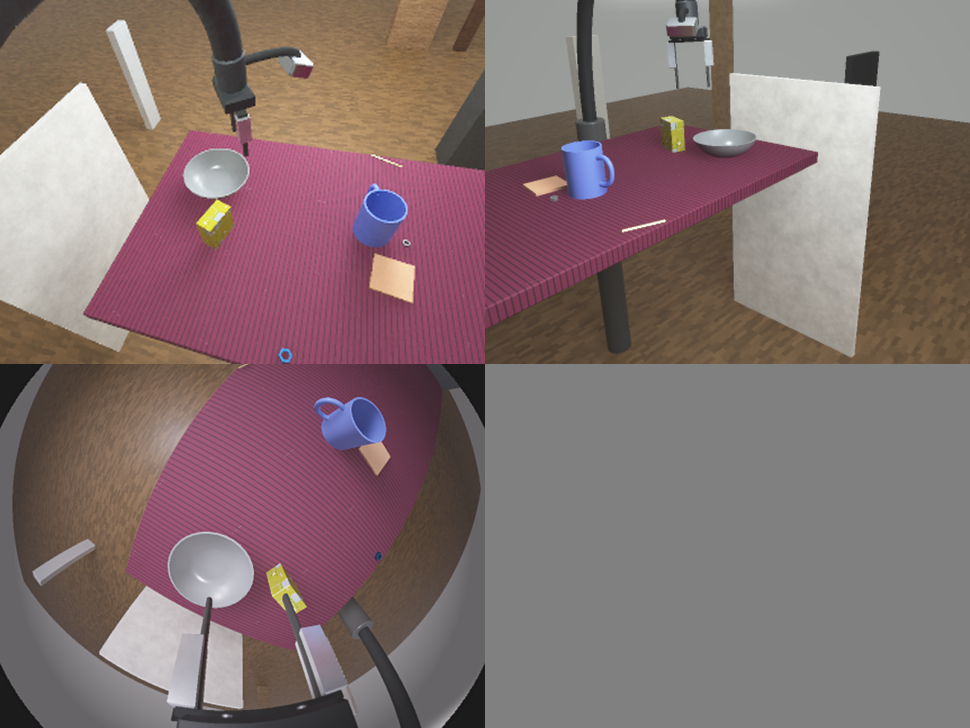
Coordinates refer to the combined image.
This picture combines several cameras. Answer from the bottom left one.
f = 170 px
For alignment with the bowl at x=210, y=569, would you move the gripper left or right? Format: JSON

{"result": "left"}

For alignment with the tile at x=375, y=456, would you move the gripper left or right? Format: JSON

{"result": "right"}

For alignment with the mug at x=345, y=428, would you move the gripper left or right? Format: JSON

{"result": "right"}

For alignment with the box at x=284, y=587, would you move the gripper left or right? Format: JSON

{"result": "right"}

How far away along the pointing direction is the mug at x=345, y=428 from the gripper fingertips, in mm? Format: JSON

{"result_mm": 101}

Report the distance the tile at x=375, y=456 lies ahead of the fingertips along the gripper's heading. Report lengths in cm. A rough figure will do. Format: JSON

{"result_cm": 16}

